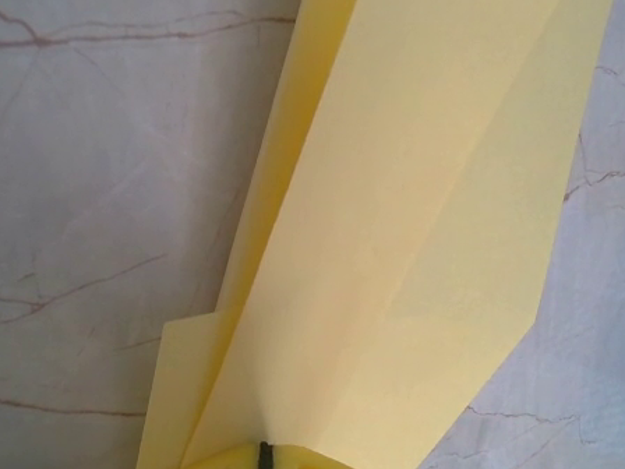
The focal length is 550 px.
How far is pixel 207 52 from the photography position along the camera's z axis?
69 mm

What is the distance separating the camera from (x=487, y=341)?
132mm

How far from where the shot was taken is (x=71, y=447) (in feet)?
0.221

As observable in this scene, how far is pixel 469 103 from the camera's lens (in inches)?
4.02

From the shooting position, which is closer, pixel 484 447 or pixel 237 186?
pixel 237 186

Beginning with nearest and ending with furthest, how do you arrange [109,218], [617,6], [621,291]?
[109,218], [617,6], [621,291]

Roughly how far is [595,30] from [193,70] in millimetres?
103

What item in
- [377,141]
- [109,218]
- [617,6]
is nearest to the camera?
[109,218]

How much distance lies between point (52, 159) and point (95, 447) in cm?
3.9

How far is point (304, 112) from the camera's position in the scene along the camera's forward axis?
0.251 feet

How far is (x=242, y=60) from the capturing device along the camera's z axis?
0.237ft

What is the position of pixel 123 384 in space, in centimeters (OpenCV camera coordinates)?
(-2.5, 2.0, 7.1)

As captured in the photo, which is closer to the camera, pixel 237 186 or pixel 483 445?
pixel 237 186

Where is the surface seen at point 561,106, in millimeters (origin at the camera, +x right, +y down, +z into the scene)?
(55, -28, 128)

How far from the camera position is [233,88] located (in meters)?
0.072

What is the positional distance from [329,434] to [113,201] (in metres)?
0.060

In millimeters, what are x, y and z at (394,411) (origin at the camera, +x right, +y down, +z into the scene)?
(17, 36, 112)

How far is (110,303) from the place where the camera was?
0.067 meters

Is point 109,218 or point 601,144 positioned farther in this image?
point 601,144

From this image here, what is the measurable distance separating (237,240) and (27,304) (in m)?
0.029

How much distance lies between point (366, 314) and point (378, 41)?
0.146 ft

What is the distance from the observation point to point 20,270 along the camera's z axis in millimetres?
59

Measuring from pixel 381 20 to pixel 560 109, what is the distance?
0.213ft
